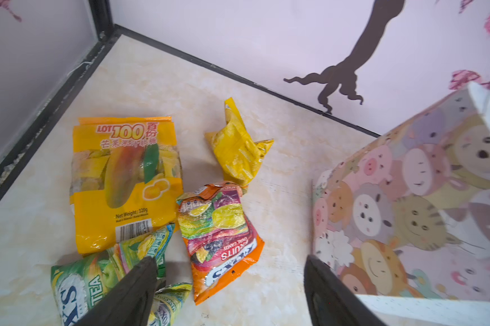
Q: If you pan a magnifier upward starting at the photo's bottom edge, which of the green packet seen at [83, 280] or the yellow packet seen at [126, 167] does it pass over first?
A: the green packet
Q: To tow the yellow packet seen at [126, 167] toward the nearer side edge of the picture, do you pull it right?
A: no
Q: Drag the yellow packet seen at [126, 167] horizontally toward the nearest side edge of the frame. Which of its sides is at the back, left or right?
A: right
